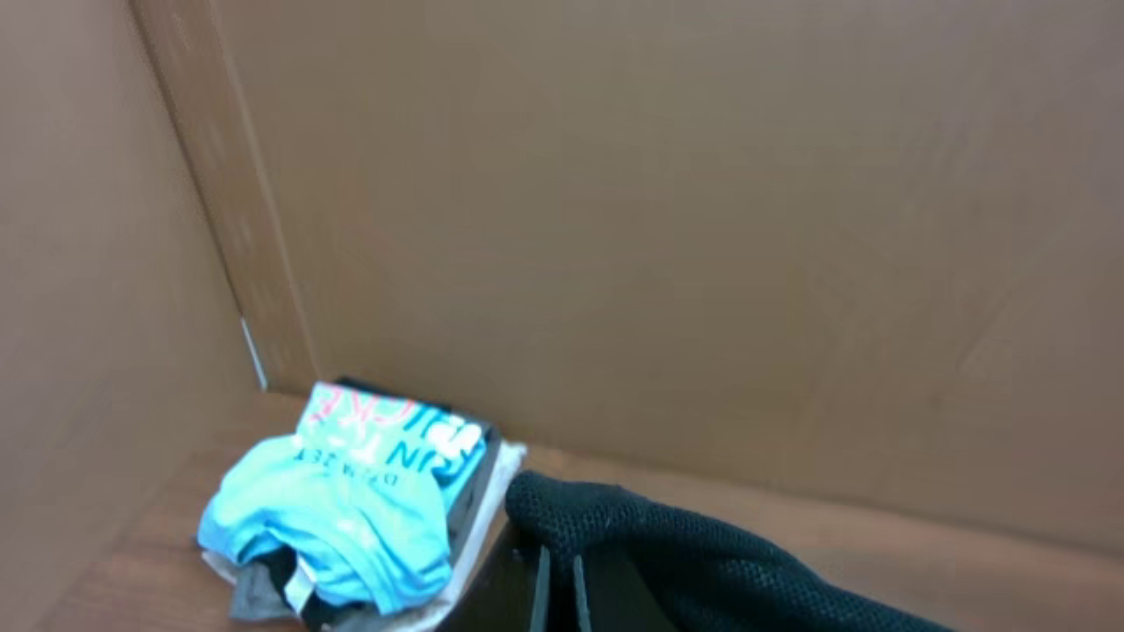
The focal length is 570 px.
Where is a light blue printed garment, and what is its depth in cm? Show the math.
Position in the image: (341, 490)
Edges: (236, 465), (444, 522)
Apparent size = sqrt((444 - 236)^2 + (522 - 465)^2) = 216 px
Actual size: about 22.5 cm
Depth = focal length * actual size / apparent size = 570 * 22.5 / 216 = 59.4 cm
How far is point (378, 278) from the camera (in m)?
0.705
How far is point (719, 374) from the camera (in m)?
0.701
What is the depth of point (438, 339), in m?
0.748
